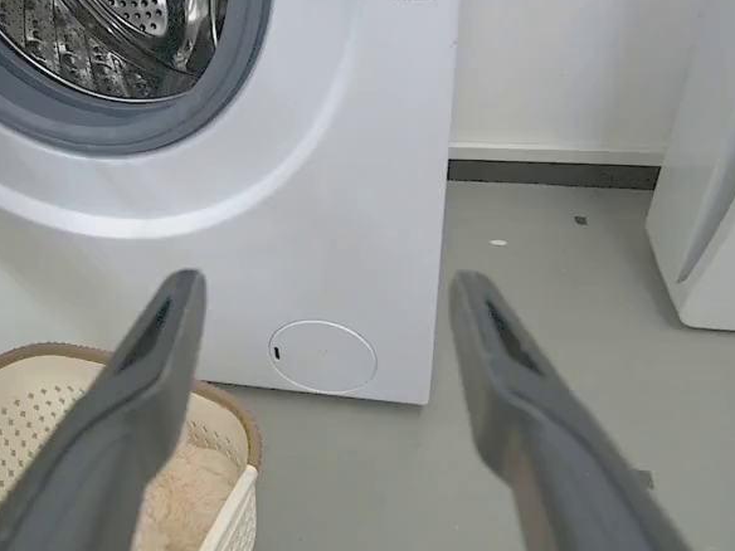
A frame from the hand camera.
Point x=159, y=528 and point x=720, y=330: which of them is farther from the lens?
point x=720, y=330
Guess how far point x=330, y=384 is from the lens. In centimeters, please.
about 67.5 centimetres
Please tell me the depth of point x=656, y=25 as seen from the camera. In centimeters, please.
about 86.8 centimetres
